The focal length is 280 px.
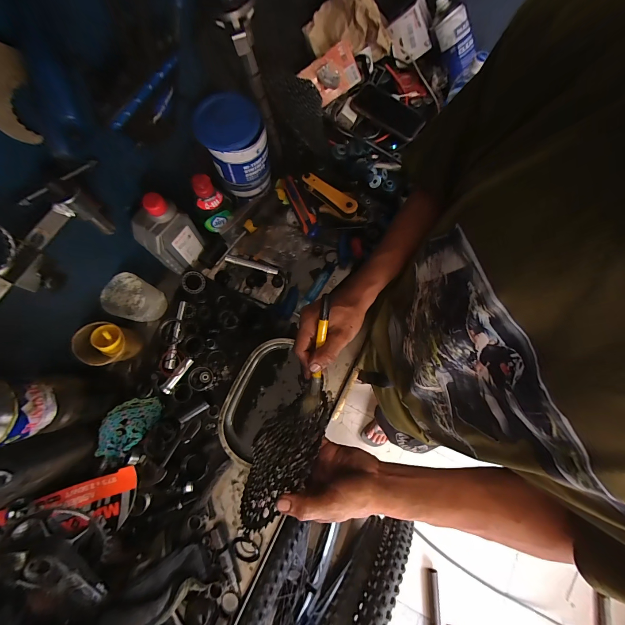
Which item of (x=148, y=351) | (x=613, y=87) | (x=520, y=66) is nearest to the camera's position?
(x=613, y=87)

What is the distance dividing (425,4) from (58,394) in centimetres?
93.9

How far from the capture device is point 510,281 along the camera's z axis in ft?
0.64

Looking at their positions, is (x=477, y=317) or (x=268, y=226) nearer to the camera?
(x=477, y=317)

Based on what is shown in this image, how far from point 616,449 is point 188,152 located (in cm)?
58.1

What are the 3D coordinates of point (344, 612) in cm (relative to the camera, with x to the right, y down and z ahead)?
(7.2, 68.0, 63.3)

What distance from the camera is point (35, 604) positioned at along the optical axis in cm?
39.2

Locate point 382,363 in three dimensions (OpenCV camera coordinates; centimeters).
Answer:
(12.2, 8.9, 48.9)

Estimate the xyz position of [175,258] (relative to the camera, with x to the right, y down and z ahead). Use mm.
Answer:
(-238, -93, 486)

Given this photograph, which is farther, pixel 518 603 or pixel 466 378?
pixel 518 603

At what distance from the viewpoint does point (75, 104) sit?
0.29 m

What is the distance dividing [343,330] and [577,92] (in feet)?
0.92

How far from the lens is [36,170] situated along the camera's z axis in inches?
11.25

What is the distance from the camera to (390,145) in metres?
0.56

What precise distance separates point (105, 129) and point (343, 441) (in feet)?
4.36

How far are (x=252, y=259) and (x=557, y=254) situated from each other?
481 mm

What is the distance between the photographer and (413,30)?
57.6 centimetres

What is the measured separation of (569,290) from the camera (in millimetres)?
163

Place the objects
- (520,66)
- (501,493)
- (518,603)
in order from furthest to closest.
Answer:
(518,603) > (501,493) > (520,66)

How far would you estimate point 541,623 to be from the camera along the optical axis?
115.1 centimetres

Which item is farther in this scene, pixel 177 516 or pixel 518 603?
pixel 518 603

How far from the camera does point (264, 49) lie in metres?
0.48

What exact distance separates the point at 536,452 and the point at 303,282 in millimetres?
443
